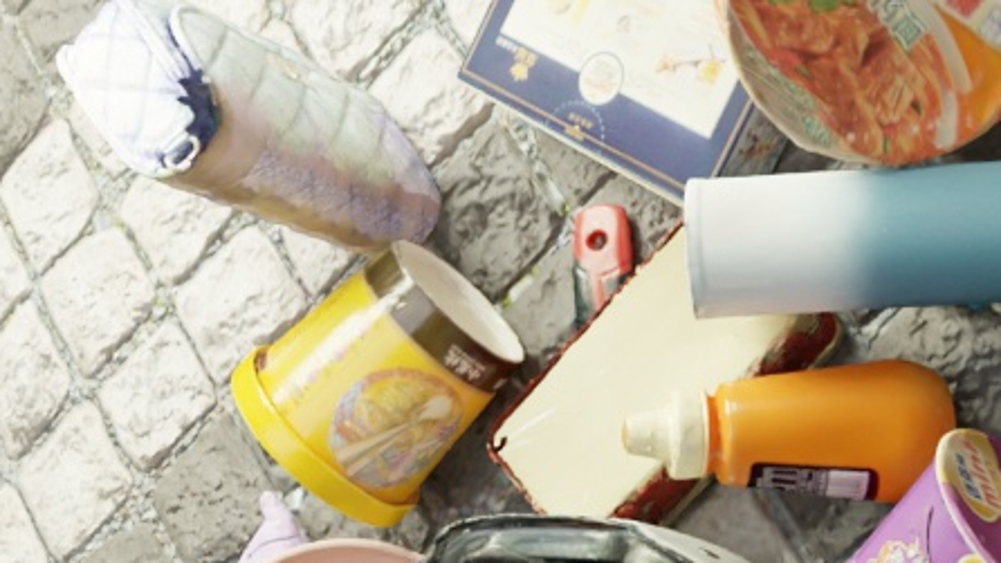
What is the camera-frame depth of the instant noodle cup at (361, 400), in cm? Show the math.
Opposite edges: (476, 286), (289, 475)
True size across the view ≈ 14.0 cm
Size in the image = sqrt((476 - 289)^2 + (475 - 286)^2) = 266 px
Focal length ≈ 2060 px
Depth = focal length * true size / size in the image = 2060 * 14.0 / 266 = 108.4 cm
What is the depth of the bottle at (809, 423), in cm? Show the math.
Opposite edges: (621, 427), (955, 427)
True size across the view ≈ 15.3 cm
Size in the image = 955 - 621 = 334 px
Depth = focal length * true size / size in the image = 2060 * 15.3 / 334 = 94.4 cm
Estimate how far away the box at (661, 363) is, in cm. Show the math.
Opposite edges: (489, 452), (840, 325)
True size across the view ≈ 18.1 cm
Size in the image = sqrt((840 - 489)^2 + (452 - 325)^2) = 373 px
Depth = focal length * true size / size in the image = 2060 * 18.1 / 373 = 100.0 cm
